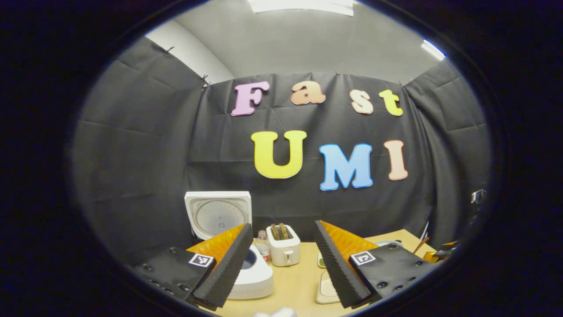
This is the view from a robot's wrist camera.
Query: between the point at (334, 243) and the point at (293, 206) which is further from camera
Reply in plain English.
Result: The point at (293, 206) is the farther one.
Query: between the point at (355, 71) and the point at (217, 205) which is further from camera
Reply in plain English.
Result: The point at (355, 71) is the farther one.
Query: between the point at (328, 74) and the point at (290, 62) which is further from camera
Reply in plain English.
Result: The point at (290, 62) is the farther one.
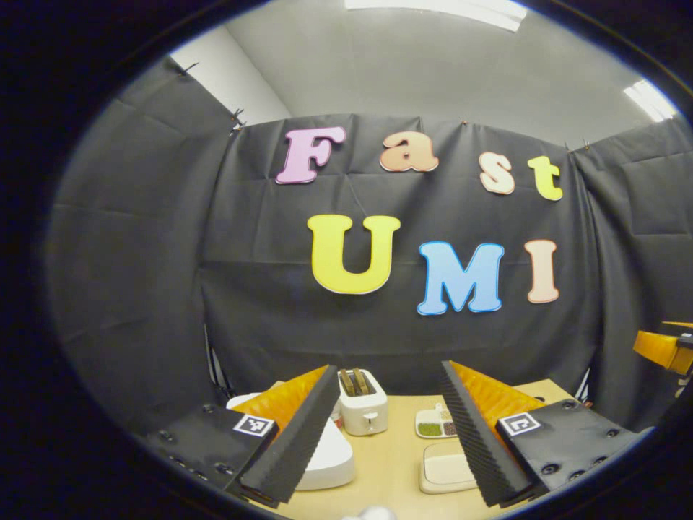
Query: between the point at (304, 425) and the point at (376, 142) which is further from camera
Reply in plain English.
Result: The point at (376, 142) is the farther one.
